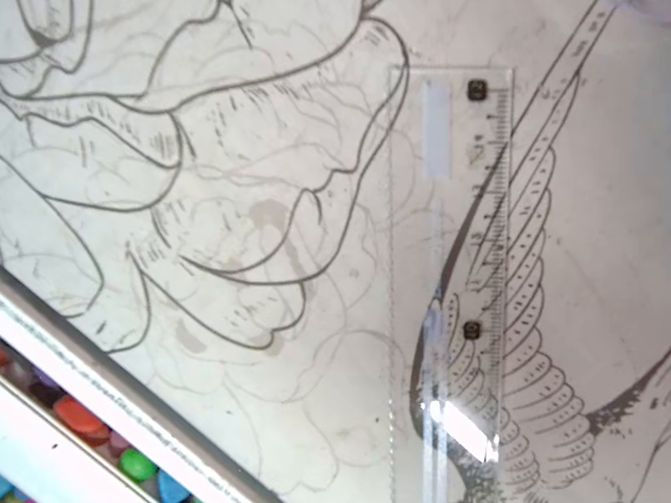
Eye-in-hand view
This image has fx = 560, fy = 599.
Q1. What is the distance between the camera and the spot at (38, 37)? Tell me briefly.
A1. About 0.133m from the camera.

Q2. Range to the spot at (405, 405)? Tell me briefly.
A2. Somewhere near 0.136m.

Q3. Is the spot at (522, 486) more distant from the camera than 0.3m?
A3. no

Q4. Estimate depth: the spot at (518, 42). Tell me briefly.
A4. Estimated at 0.114m.

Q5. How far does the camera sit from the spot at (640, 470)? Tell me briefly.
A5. That's 0.129m.

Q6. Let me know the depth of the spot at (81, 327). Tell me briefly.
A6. It's 0.147m away.

